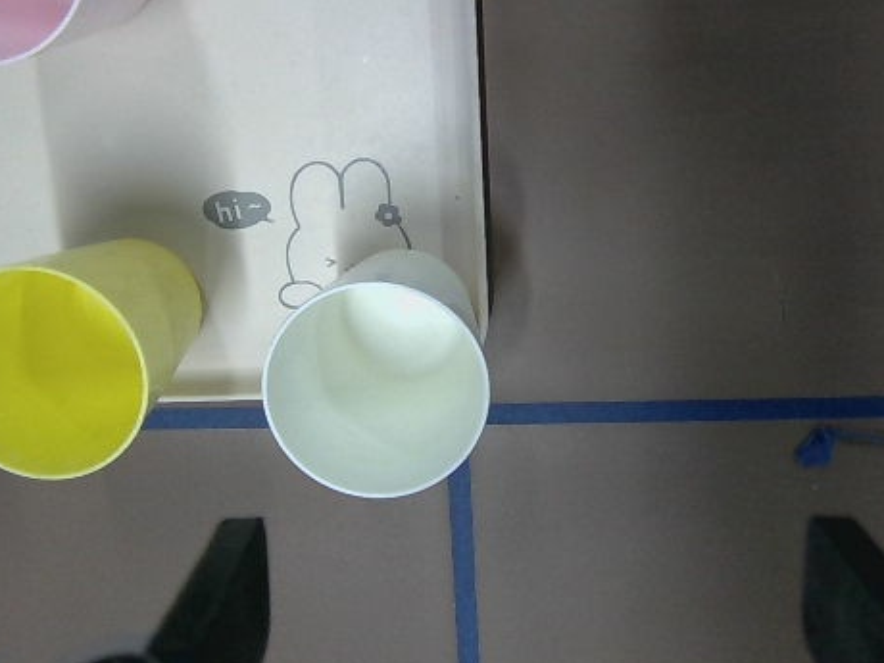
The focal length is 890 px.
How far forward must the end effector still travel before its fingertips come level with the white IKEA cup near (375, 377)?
~0.213 m
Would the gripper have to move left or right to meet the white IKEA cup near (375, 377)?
left
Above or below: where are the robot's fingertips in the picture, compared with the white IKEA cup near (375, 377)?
below
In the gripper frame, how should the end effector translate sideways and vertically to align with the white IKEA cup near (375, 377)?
left 0.056 m, then down 0.035 m
